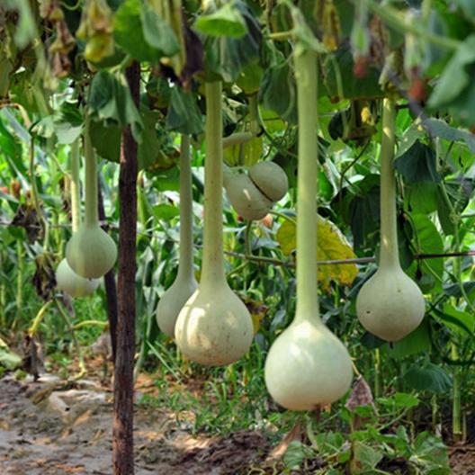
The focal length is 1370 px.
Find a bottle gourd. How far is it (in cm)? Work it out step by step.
Pixel: (308, 338)
Endpoints: (308, 52), (308, 408)
Size in pixels = 408 - 52 = 356 px
Actual size: about 64.0 cm
Distance = focal length * actual size / size in pixels = 1370 * 64.0 / 356 = 246.3 cm
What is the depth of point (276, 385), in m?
2.445
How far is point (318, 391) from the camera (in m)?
2.424
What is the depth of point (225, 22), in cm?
237.0
